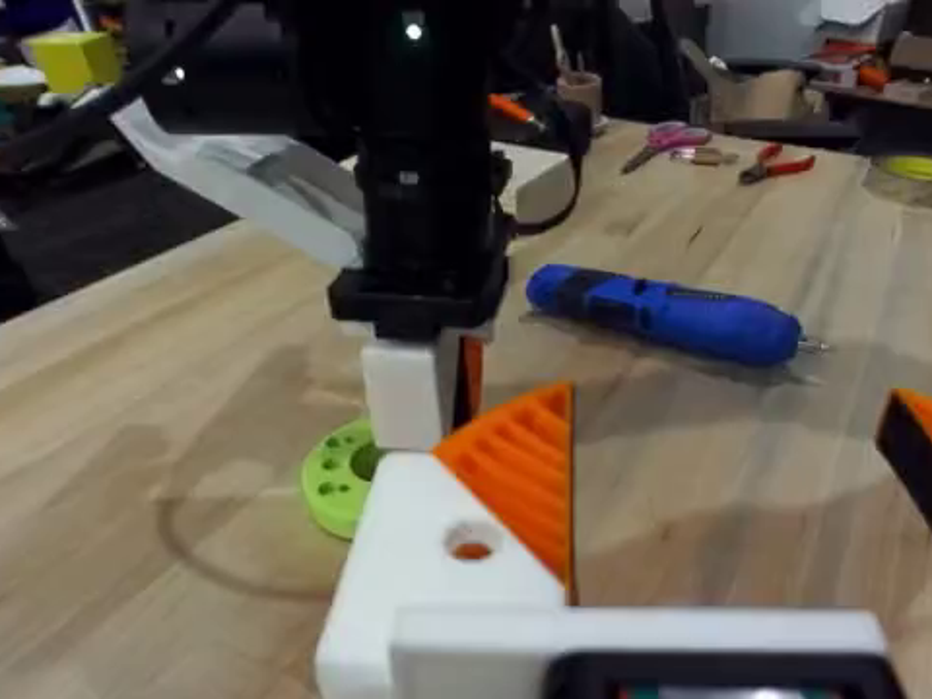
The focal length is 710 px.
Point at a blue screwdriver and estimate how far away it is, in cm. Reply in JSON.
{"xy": [723, 327], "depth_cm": 48.4}
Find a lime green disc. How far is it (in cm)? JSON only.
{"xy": [338, 465], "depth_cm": 38.6}
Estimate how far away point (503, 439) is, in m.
0.170
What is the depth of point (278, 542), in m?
0.367
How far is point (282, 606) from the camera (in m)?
0.334
